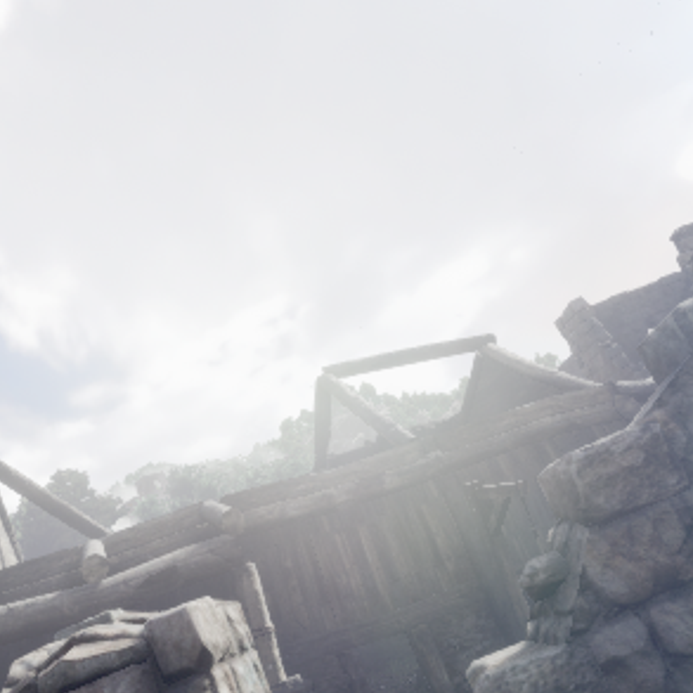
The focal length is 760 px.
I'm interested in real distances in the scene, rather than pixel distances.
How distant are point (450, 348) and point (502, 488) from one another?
392 inches

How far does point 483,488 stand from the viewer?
12.7 meters

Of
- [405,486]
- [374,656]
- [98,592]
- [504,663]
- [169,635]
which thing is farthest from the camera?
[374,656]

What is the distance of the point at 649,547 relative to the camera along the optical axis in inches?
176

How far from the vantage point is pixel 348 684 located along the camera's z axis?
1379 centimetres

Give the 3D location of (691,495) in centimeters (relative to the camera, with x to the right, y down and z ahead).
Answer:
(190, 85, 454)

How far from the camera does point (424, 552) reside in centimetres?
1513

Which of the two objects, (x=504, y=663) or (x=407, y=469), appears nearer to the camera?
(x=504, y=663)

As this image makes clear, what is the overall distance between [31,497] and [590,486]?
17069 millimetres

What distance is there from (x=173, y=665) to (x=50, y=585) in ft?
33.4

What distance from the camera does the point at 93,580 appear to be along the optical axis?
11329 millimetres

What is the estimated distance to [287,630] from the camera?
1388 centimetres

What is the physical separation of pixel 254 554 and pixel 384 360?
855 centimetres

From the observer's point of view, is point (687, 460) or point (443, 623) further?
point (443, 623)

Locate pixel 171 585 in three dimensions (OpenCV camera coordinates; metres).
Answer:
(-2.80, 3.76, 11.60)

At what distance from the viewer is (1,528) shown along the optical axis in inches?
731

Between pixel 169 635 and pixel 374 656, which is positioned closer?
pixel 169 635

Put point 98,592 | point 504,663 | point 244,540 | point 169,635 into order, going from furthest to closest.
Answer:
1. point 244,540
2. point 98,592
3. point 504,663
4. point 169,635

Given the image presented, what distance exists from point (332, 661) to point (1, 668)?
584 cm

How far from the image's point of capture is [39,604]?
10993 millimetres

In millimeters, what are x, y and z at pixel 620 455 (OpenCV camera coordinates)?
(1542, 636, 4611)

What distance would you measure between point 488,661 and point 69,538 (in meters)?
55.3

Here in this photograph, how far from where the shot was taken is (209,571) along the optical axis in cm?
1176
